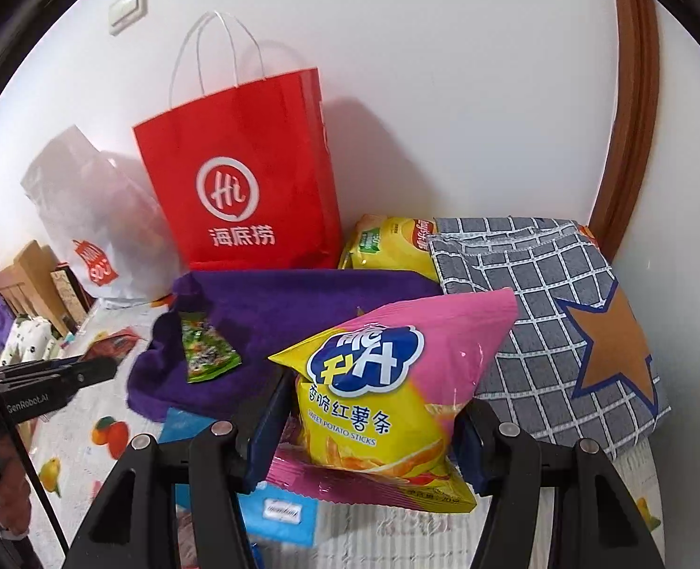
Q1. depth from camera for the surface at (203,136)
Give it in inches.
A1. The depth is 10.1 in.

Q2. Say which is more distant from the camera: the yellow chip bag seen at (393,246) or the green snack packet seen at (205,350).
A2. The yellow chip bag, I'd say.

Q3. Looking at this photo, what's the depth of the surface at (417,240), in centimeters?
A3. That's 37.9 cm.

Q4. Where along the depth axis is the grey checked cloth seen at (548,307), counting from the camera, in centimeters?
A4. 28.7 cm from the camera.

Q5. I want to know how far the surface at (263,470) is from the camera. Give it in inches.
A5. Somewhere near 2.8 in.

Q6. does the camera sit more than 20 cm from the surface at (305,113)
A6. yes

